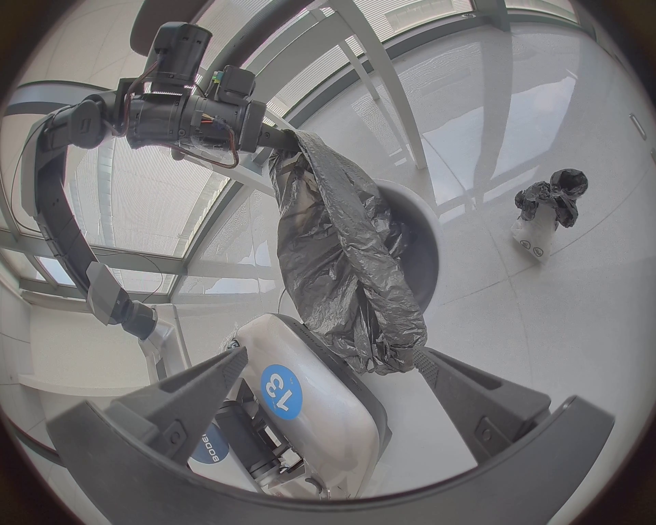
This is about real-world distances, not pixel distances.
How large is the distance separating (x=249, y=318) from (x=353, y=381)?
26.16 inches

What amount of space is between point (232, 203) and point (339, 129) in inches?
31.87

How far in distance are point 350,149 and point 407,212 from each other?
0.463 metres

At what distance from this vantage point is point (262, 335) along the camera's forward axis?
1.038ft

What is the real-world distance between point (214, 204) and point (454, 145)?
1322 millimetres

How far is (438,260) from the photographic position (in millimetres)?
161

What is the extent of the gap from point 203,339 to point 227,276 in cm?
69.0

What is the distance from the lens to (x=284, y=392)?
243mm

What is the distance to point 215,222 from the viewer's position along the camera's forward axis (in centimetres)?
116.3

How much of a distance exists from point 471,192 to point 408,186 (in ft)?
0.520

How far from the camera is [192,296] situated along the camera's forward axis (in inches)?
53.80

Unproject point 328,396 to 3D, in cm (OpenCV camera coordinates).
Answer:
(0.1, 19.3, 21.9)

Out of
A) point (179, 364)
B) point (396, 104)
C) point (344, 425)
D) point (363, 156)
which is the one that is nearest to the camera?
point (344, 425)

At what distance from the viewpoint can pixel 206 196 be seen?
3.206 ft

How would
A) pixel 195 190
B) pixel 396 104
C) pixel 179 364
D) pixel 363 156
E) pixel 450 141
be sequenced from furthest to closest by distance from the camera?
pixel 195 190
pixel 363 156
pixel 450 141
pixel 179 364
pixel 396 104

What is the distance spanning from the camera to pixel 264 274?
28.62 inches

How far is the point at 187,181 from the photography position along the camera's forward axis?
83.1 centimetres

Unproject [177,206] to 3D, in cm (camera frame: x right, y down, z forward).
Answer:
(-102.5, -38.3, 94.8)

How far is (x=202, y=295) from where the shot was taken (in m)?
1.189

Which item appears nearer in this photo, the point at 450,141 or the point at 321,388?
the point at 321,388

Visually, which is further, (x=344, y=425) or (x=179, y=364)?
(x=179, y=364)

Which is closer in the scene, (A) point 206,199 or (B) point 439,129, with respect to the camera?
(B) point 439,129

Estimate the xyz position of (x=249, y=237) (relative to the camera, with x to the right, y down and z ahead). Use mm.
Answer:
(-395, -128, 839)
